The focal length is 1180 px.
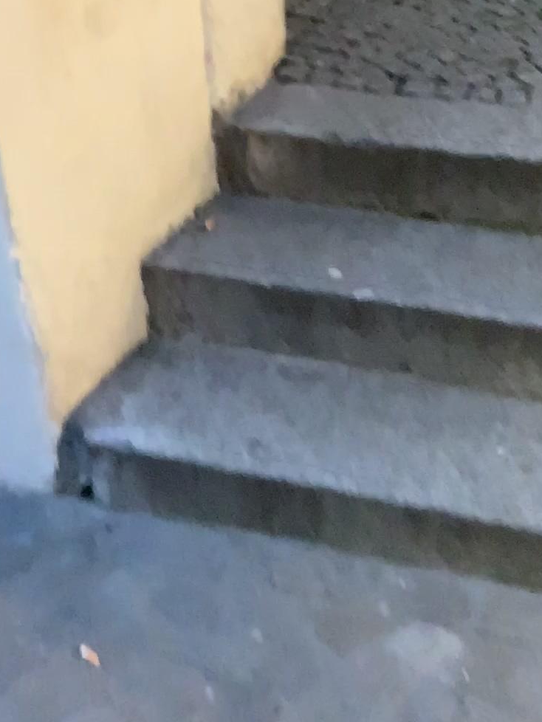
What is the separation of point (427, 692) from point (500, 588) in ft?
0.69

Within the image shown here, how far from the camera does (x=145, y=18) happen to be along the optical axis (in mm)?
1979

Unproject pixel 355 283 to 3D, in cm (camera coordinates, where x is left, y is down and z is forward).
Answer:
(-14, -13, 195)

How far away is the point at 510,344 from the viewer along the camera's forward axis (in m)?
1.88

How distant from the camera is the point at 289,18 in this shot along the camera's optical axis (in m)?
2.67

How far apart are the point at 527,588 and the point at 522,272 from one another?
1.76 feet

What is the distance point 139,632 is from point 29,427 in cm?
41

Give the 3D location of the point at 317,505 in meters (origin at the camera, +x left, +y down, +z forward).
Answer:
(-0.07, 0.21, 1.81)

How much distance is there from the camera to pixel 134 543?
1.84 meters

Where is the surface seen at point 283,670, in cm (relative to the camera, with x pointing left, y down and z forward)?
(-2, 41, 161)

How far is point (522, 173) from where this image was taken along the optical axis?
79.5 inches

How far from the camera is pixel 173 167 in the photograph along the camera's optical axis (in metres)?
2.12

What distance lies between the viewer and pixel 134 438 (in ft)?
6.18

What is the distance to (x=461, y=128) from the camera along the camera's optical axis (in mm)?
2106

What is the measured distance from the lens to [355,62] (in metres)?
2.43
